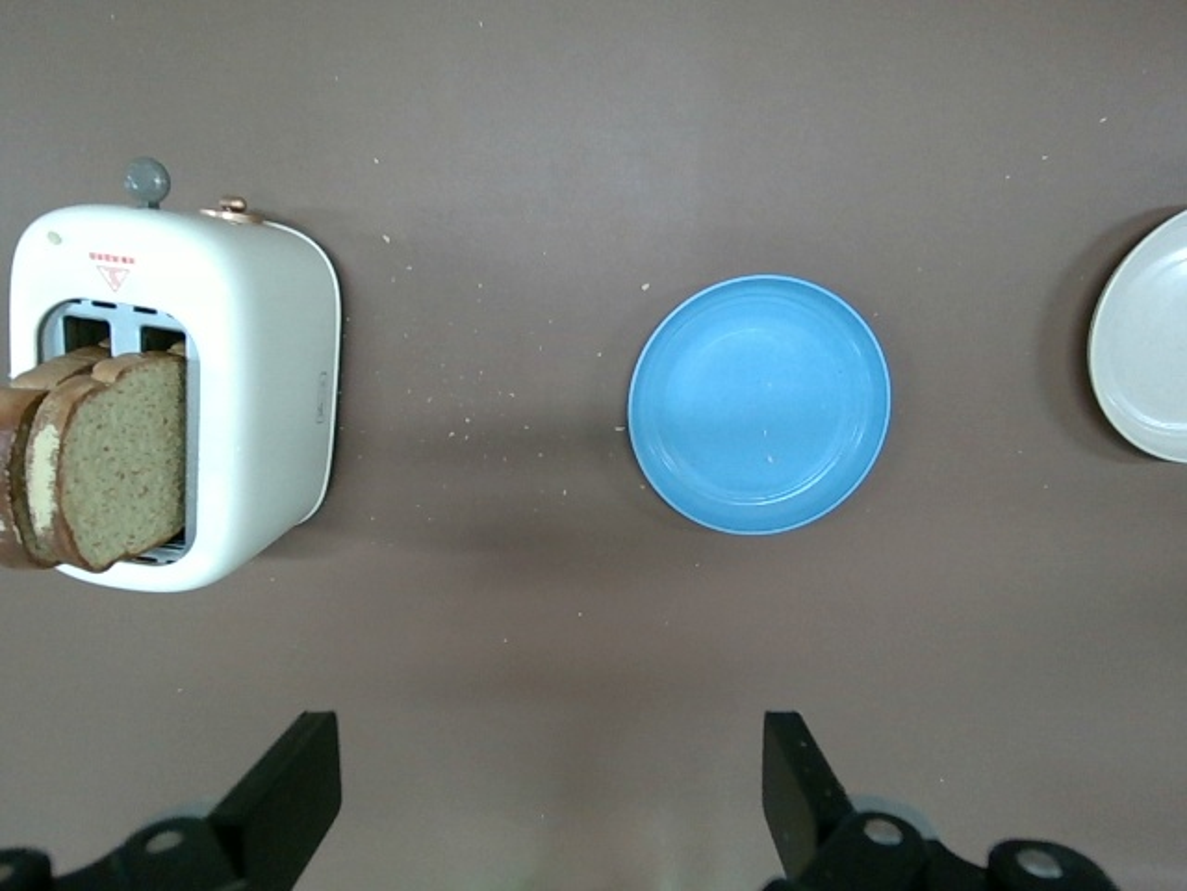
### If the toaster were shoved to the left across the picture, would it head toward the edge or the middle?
the edge

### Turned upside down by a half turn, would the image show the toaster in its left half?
no

